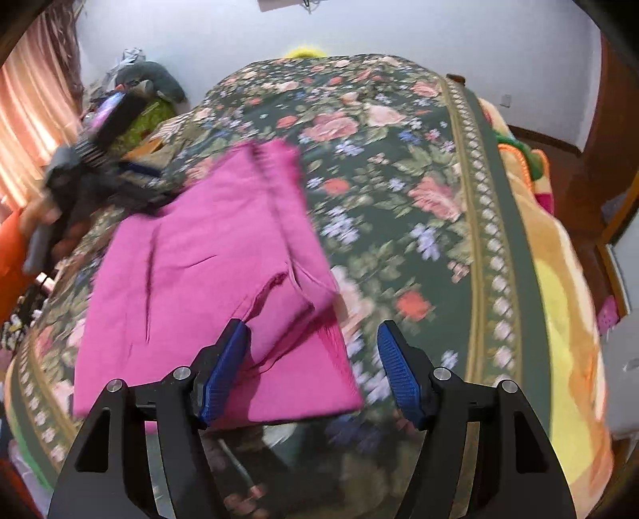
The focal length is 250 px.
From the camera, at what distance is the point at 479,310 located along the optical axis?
13.1cm

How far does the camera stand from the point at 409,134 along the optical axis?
9.41 inches

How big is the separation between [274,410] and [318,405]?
2.0cm

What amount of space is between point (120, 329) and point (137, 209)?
0.114m

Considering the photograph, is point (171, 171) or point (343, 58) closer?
point (171, 171)

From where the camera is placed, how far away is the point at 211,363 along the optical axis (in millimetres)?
78

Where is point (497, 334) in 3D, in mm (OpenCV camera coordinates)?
(116, 44, 118)

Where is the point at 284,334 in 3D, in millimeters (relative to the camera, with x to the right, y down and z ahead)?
(-14, 34, 117)

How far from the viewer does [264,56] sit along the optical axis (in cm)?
104.0

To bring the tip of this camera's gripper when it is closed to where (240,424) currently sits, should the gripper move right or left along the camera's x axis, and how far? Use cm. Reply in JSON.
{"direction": "left", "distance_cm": 3.5}

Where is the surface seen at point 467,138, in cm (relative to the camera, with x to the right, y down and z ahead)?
(18.9, -15.5, 22.9)

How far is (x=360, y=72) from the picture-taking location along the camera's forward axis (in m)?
0.409

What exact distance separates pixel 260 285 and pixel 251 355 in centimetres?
3.8

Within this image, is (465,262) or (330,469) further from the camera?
(465,262)

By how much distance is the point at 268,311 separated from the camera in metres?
0.122

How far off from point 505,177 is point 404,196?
0.434 feet

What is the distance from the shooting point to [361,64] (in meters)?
0.418

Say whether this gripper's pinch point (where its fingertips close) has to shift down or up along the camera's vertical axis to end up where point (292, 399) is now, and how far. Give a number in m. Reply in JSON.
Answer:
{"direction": "down", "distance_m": 0.025}

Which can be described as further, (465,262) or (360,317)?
(465,262)

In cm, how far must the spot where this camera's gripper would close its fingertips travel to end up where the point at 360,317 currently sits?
2.6

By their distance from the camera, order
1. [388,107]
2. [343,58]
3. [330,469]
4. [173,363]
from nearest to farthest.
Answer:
[330,469], [173,363], [388,107], [343,58]

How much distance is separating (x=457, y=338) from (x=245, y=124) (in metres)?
0.365

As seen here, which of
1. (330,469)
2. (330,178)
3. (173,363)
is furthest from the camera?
(330,178)

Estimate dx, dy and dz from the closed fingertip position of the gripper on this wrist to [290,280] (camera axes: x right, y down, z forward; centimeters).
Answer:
(-1.3, -2.9, -0.1)

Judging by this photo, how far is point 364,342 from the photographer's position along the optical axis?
124 mm

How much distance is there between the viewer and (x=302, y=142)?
26.9 cm

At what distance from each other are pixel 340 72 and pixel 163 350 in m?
0.611
